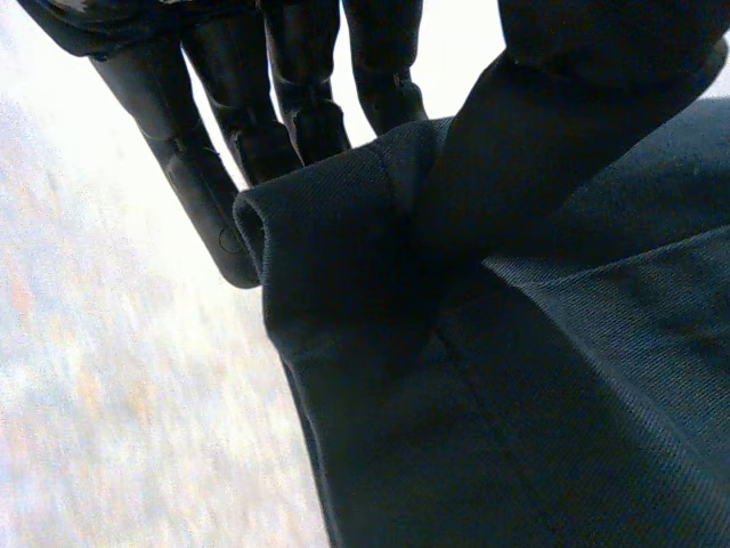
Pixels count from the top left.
Distance, the surface at (x=472, y=51) to the surface at (x=238, y=338)?
About 65.3 centimetres

Figure out whether the surface at (x=134, y=281) or the surface at (x=472, y=51) is nearer the camera.
The surface at (x=134, y=281)

how far is the surface at (x=134, y=281) from the surface at (x=95, y=170) in real life
About 17.6 centimetres

Based on this photo, what's the distance between the surface at (x=145, y=262) and the surface at (x=53, y=408)?
About 22.5 centimetres

I want to know how far the surface at (x=53, y=408) is from the camera.
About 58.3 centimetres

